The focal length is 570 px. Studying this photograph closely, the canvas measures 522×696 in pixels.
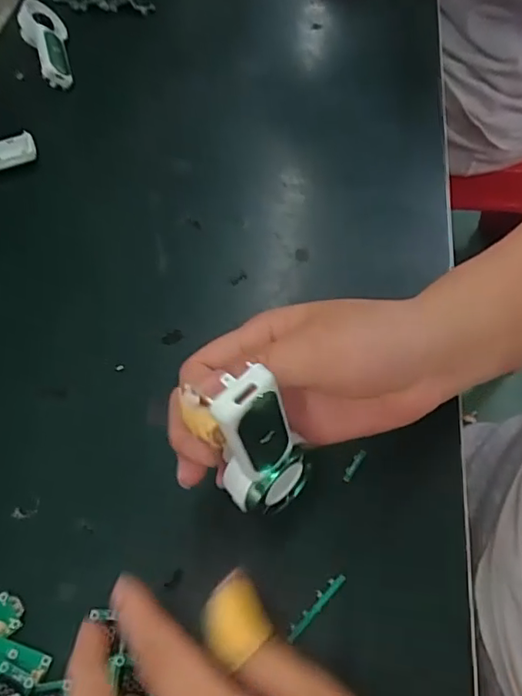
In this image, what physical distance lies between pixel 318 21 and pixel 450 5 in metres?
0.266

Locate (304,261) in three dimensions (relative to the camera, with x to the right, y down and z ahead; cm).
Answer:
(2.8, -5.5, 36.8)

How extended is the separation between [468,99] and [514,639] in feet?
1.840

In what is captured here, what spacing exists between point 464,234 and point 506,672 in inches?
47.28

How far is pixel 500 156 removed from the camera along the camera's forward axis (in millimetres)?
738

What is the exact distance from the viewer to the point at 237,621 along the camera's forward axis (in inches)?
8.10

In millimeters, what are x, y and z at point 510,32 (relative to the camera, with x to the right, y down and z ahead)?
(267, -337, 622)

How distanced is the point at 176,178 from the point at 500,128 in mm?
460

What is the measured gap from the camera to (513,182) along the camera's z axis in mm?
808

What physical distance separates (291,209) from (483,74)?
38.9cm

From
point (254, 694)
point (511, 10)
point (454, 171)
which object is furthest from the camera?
point (454, 171)

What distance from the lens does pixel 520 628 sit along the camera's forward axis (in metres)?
0.330

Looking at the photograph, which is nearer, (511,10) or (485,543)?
(485,543)

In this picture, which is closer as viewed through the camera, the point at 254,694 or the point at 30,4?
the point at 254,694

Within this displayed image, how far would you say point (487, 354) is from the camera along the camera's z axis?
259 millimetres

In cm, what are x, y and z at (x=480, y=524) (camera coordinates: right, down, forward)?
(15.2, 12.2, 39.5)

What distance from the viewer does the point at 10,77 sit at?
482 mm

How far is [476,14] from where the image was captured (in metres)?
0.626

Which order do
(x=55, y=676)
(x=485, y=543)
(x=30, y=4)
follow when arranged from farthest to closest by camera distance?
(x=30, y=4) > (x=485, y=543) > (x=55, y=676)

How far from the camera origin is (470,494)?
16.68 inches

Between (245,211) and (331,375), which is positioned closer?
(331,375)

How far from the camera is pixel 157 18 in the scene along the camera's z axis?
1.742 feet
